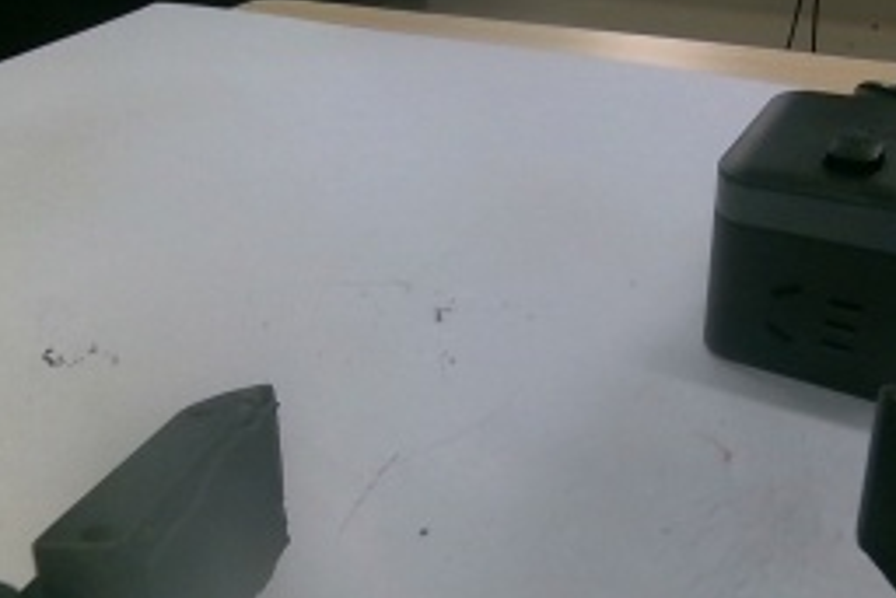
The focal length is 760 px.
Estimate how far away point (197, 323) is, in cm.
25.7
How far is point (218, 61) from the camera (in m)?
0.47
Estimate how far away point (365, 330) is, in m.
0.24
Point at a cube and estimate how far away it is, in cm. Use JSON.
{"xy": [848, 246], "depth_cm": 17.4}
